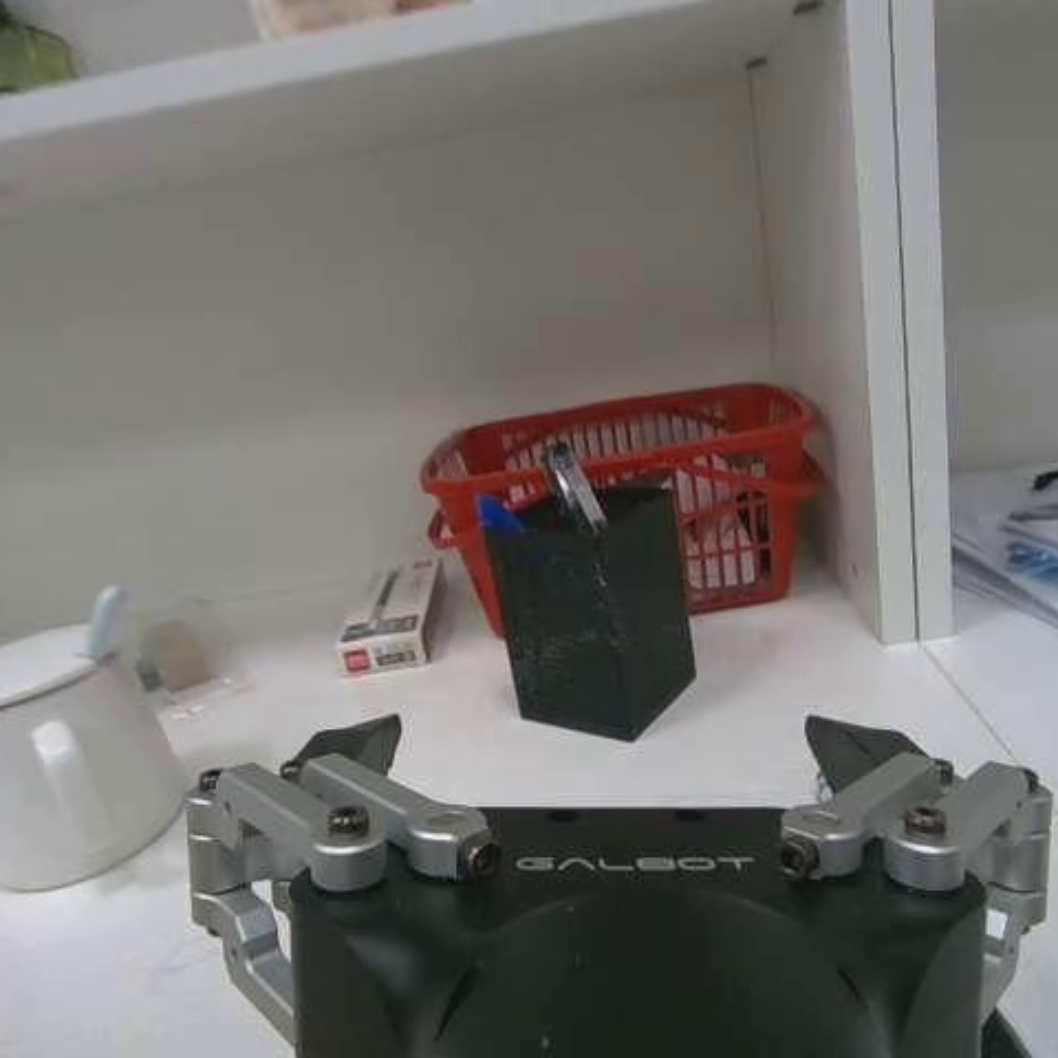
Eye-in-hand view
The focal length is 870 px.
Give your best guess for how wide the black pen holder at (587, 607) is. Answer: 0.094 meters.
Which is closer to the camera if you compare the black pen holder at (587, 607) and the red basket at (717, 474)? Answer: The black pen holder.
